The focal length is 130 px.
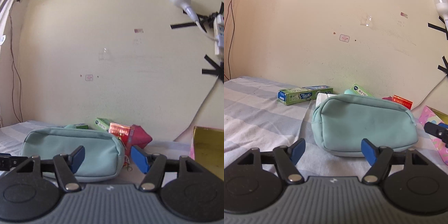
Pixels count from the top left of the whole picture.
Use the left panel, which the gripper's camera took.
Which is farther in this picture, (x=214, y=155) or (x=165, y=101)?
(x=165, y=101)

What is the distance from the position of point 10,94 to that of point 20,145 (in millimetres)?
512

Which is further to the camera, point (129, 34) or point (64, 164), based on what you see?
point (129, 34)

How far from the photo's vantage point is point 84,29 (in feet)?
1.480

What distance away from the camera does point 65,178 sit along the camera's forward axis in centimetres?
6.1

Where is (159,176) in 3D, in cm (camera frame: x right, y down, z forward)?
(2.7, 3.6, 6.3)

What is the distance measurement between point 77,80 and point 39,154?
0.355 meters

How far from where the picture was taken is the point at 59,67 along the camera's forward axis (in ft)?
1.723

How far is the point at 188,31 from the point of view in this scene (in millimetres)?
321

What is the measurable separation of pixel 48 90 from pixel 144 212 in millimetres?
644

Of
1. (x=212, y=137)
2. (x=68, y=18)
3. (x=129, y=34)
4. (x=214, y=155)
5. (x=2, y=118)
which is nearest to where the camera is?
(x=214, y=155)

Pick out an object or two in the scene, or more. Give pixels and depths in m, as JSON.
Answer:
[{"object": "red box", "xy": [120, 132], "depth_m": 0.273}, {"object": "red pouch", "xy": [141, 138], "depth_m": 0.326}]

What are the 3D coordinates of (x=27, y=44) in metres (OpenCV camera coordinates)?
(-0.517, -0.428, 0.583)

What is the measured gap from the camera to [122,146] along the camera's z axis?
231mm

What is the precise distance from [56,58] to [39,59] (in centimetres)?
13.4

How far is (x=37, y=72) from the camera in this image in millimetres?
582

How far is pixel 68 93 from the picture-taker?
53.2cm

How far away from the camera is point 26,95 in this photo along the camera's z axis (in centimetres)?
64.7
